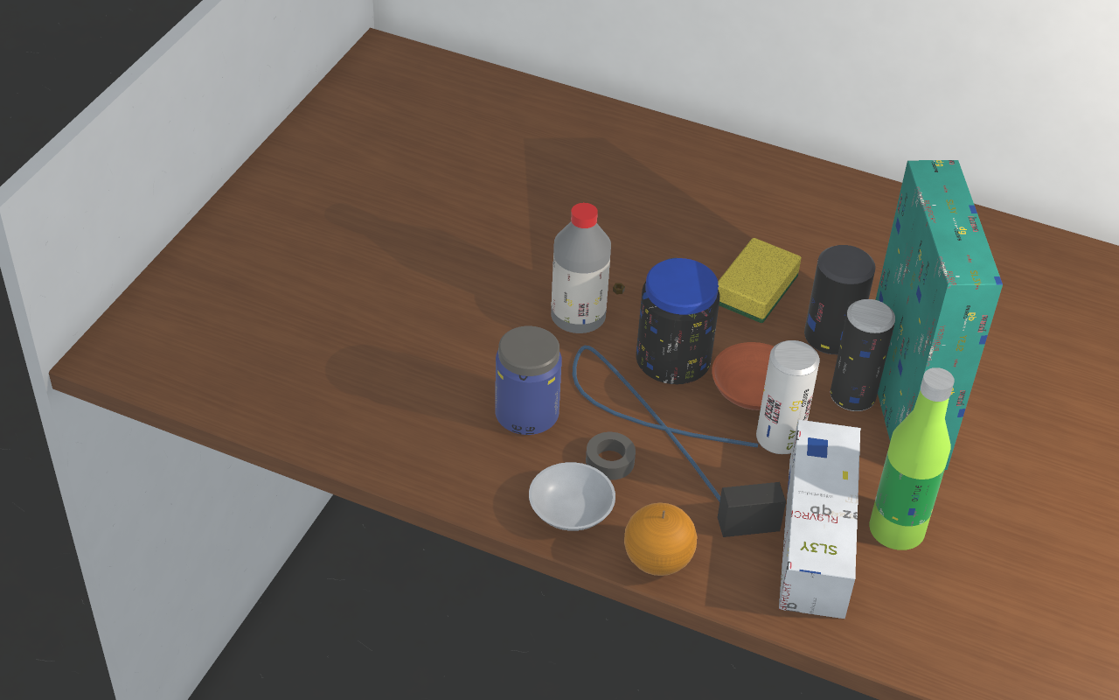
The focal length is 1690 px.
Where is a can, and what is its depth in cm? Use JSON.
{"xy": [837, 294], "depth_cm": 192.7}
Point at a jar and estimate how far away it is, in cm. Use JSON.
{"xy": [528, 380], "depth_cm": 182.4}
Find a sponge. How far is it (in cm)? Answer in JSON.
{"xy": [758, 279], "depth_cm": 203.9}
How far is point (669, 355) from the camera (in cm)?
191.5
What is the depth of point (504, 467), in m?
1.855
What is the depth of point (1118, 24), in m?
1.984
